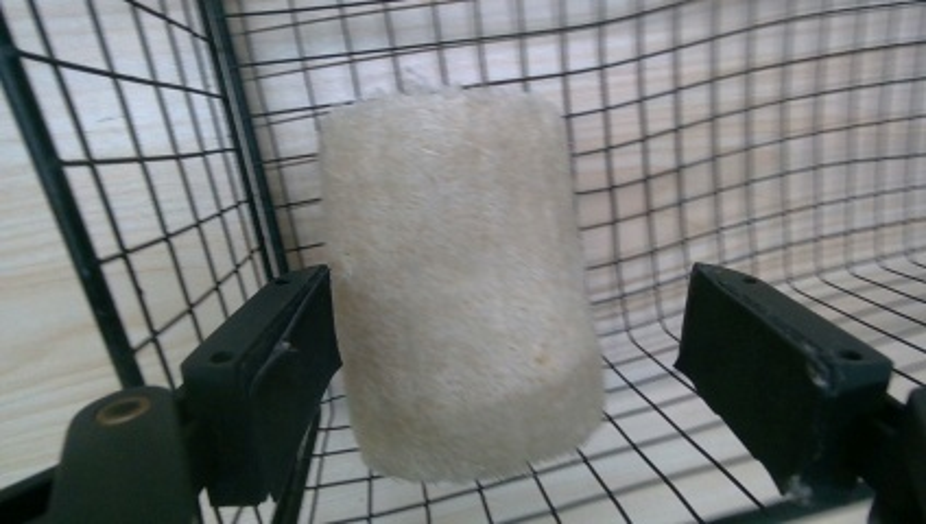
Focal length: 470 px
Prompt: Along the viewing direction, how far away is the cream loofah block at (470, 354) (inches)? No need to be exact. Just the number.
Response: 4

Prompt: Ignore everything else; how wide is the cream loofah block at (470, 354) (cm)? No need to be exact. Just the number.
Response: 5

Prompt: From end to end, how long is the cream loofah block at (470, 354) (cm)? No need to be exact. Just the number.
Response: 8

